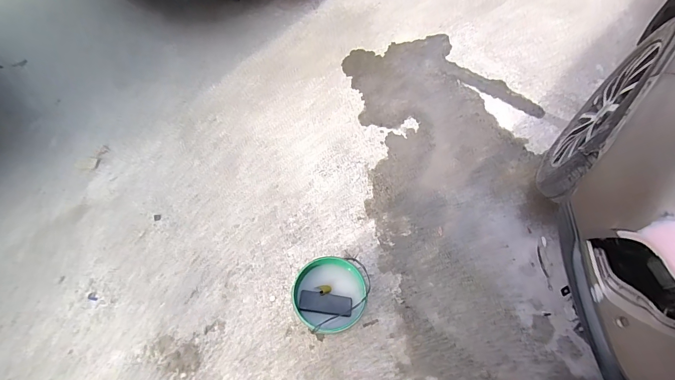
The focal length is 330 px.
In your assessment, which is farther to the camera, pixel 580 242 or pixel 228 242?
pixel 228 242

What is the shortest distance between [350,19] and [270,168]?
0.952 meters

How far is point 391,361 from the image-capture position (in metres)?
1.095

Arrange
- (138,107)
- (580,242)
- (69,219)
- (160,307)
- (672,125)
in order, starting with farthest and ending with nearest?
(138,107) > (69,219) > (160,307) > (580,242) > (672,125)

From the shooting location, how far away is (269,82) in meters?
1.615

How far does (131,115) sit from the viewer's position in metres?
1.566

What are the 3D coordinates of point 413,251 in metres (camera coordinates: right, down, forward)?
(0.287, 0.234, 1.264)

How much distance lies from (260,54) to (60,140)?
38.87 inches

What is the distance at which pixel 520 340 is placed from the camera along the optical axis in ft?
3.634

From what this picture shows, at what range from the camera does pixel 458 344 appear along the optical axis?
1.122 m

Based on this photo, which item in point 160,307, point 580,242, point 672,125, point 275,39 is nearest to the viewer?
point 672,125

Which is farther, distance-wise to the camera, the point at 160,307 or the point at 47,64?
the point at 47,64

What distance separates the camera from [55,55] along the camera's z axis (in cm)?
175.7

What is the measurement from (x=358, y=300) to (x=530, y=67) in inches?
54.89

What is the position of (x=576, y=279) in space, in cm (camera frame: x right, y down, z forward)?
(63.4, 23.7, 88.5)

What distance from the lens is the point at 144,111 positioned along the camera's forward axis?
1.574 meters

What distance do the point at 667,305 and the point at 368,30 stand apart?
5.227 ft

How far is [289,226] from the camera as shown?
132.3 cm

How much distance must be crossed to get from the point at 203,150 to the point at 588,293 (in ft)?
4.746

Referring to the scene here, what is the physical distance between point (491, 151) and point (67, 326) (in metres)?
1.738

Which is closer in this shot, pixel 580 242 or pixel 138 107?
pixel 580 242

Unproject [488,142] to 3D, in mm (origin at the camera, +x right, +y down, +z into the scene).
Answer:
(655, -207, 1447)

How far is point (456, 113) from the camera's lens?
5.019 ft
